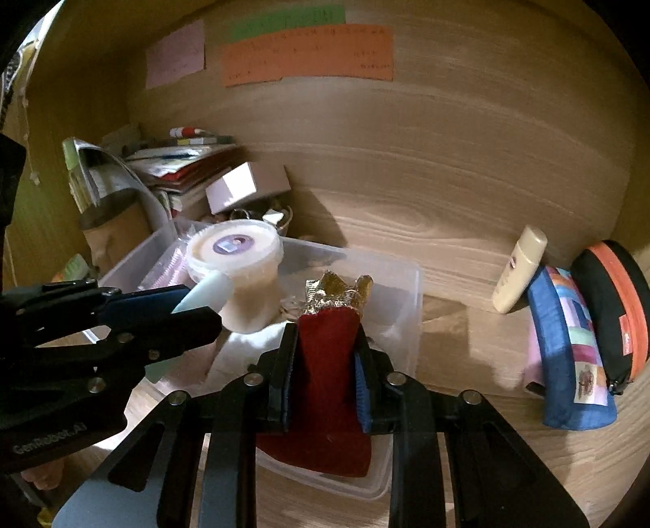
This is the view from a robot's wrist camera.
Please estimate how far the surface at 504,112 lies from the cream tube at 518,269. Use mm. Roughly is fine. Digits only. 158
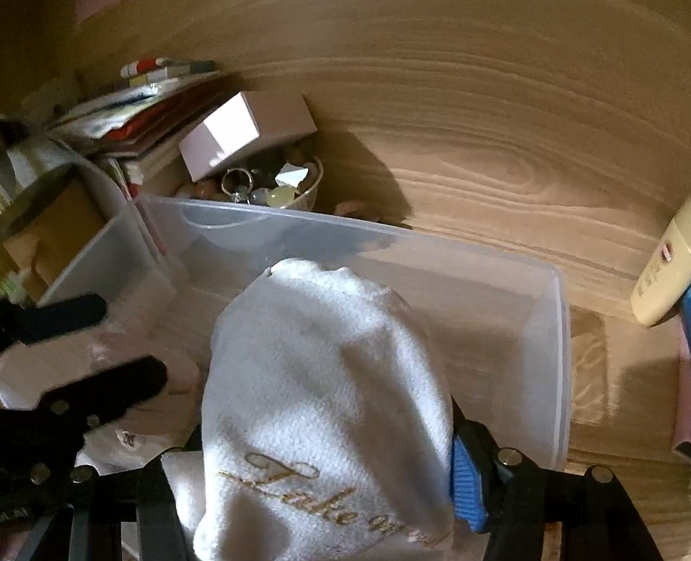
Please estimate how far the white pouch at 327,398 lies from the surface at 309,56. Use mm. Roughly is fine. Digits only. 229
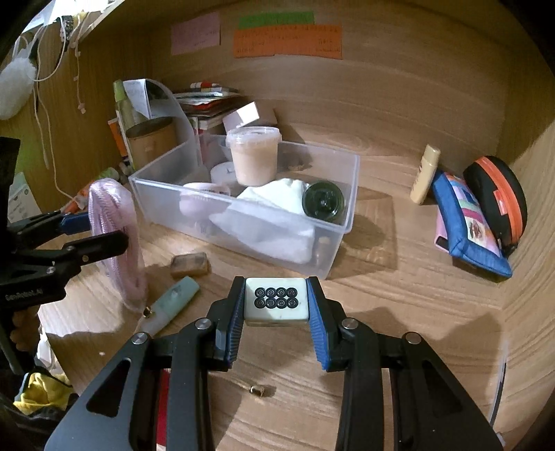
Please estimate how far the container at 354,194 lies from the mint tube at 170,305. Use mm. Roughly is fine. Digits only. 198
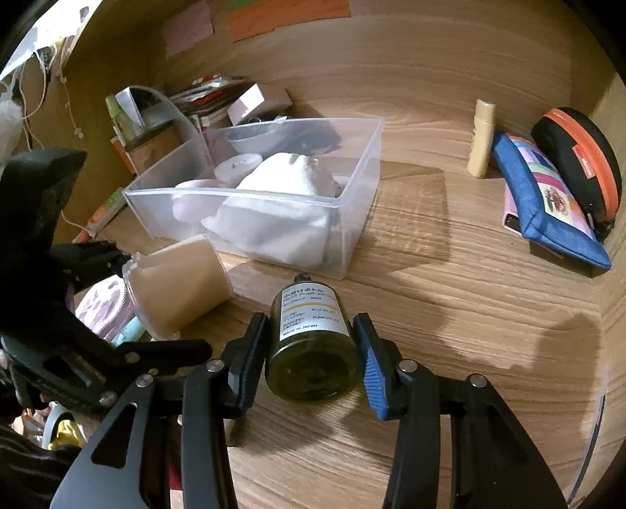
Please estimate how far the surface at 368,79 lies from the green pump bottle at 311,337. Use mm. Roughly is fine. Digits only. 335
